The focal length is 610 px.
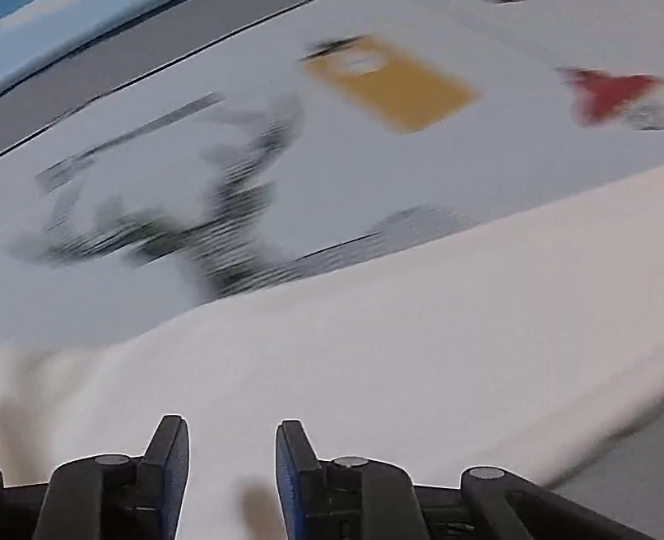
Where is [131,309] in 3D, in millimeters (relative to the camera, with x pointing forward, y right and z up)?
(274, -93, -18)

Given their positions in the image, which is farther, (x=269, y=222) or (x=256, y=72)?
(x=256, y=72)

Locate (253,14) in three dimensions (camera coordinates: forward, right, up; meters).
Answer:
(0.463, -0.058, 0.206)

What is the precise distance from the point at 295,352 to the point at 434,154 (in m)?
0.136

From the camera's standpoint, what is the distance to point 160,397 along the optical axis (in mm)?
239

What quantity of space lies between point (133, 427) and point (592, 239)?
0.706ft

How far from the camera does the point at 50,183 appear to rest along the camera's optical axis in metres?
0.352

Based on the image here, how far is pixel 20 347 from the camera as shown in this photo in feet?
0.874

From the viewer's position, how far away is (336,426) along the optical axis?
22.1 centimetres

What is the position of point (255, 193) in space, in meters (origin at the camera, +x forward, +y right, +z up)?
(0.315, -0.039, 0.039)

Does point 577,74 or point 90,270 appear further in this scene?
point 577,74

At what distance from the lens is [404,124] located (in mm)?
337

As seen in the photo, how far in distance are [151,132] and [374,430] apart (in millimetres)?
246

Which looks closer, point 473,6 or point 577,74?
point 577,74

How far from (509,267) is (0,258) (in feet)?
0.887

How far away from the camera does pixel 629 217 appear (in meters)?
0.270

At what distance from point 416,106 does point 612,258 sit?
148 mm

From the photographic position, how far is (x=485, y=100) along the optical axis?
344 millimetres

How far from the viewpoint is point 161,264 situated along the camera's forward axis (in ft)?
0.953

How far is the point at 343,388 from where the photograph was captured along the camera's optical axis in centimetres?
23.2

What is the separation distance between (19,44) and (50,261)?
0.292 metres

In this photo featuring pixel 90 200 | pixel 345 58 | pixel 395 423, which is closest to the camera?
pixel 395 423

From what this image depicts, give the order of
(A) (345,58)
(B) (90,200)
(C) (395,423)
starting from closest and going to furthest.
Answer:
(C) (395,423) → (B) (90,200) → (A) (345,58)
